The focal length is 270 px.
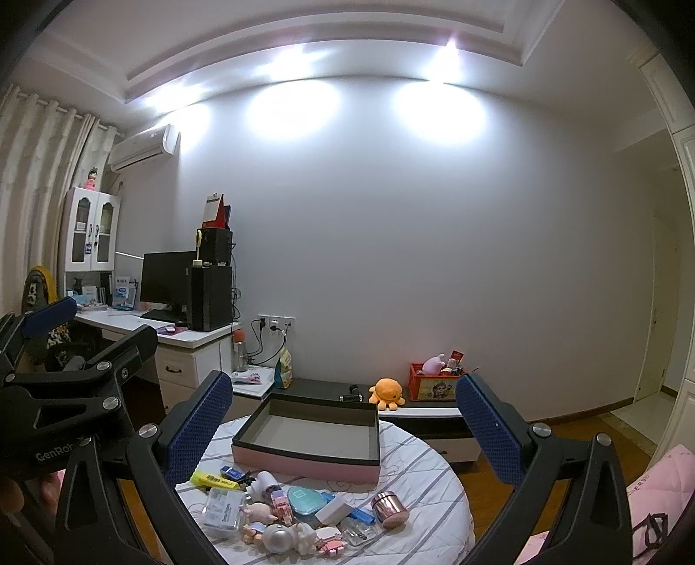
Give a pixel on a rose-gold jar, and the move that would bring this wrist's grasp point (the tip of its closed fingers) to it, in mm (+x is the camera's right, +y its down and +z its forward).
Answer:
(389, 508), offset (69, 270, 168)

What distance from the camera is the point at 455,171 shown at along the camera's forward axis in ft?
4.84

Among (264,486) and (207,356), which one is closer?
(264,486)

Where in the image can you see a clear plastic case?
[224, 508]

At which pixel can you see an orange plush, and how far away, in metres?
[385, 392], 1.309 metres

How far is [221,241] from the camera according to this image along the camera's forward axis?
1.42 meters

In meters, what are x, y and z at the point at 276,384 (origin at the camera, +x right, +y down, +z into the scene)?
(-0.384, 0.502, 1.476)

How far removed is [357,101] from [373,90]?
16.5 centimetres

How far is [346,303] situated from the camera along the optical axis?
5.238 feet

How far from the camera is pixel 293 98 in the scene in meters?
1.54

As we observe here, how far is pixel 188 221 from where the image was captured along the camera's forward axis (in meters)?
1.67

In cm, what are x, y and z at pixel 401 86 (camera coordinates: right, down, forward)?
(43.1, -152.8, 145.6)

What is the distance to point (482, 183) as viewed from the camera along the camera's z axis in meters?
1.46

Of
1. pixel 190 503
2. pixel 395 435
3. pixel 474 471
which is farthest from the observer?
pixel 474 471

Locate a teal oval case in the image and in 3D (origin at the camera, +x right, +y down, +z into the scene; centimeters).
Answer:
[307, 499], at (-5.4, 31.3, 32.9)

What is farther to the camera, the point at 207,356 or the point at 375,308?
the point at 375,308

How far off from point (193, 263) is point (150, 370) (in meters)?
1.31

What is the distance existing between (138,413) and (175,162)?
1980mm

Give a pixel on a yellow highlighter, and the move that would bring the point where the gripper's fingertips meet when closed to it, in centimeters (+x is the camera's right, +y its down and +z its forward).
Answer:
(212, 479), offset (-22.0, 27.0, 20.8)

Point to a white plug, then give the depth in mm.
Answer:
(262, 481), 343 mm

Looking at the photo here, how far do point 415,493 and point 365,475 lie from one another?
0.10m

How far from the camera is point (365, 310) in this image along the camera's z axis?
62.55 inches

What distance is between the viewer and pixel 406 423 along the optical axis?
4.029 feet
